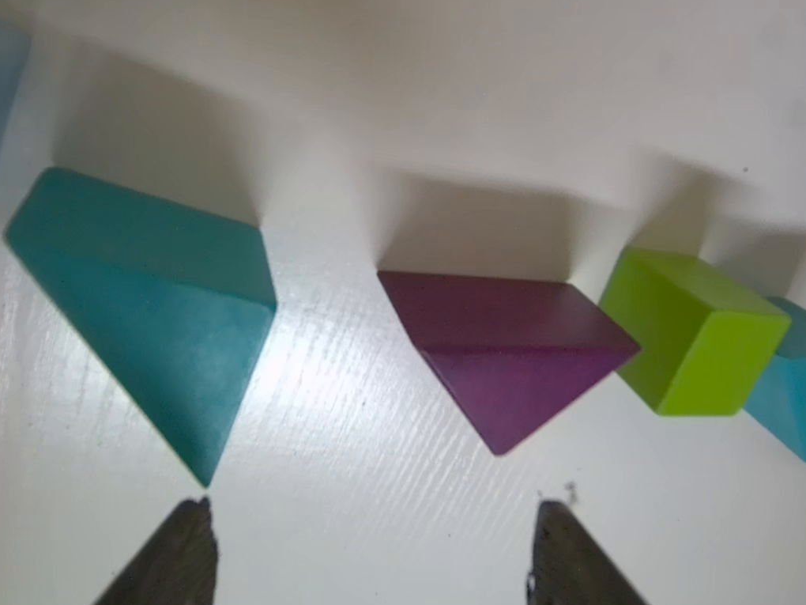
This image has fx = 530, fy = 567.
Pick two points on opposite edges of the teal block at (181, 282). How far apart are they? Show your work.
True span ≈ 3.7 cm
Opposite edges: (95, 353), (250, 226)
Apparent span = √((250 - 95)² + (353 - 226)²) = 200 px
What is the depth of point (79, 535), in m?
0.135
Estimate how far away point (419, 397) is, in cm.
14.9
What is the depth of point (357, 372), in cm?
13.9
